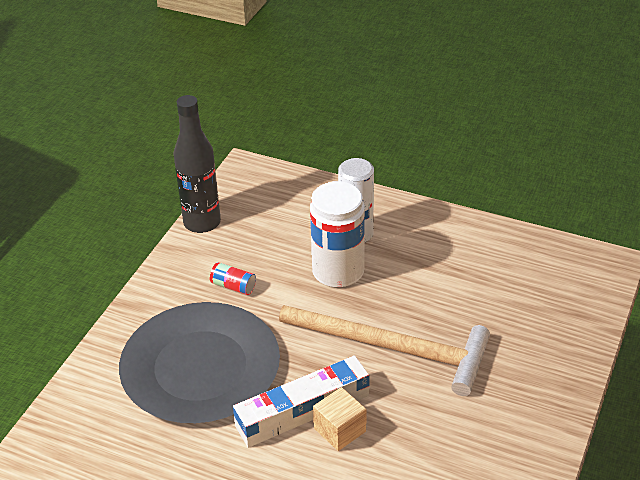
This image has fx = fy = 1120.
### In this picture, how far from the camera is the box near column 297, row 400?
around 1.45 meters

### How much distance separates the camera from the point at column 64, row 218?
around 2.83 meters

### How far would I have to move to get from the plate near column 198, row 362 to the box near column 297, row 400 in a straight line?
around 0.18 meters

